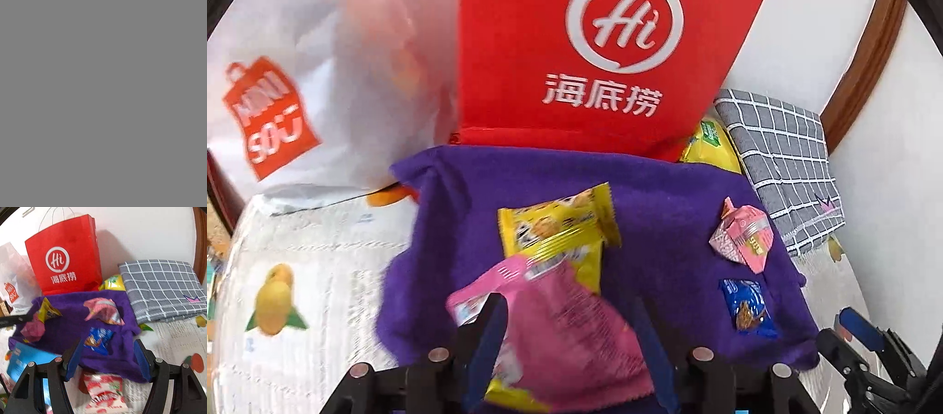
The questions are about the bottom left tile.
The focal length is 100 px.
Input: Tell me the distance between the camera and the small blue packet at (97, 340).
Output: 0.187 metres
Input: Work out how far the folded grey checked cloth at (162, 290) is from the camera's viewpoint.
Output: 0.256 metres
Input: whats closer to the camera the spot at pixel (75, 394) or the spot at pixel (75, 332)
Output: The spot at pixel (75, 394)
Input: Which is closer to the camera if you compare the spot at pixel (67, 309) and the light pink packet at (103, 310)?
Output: The light pink packet at (103, 310)
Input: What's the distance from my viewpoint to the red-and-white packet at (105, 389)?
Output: 0.111 metres
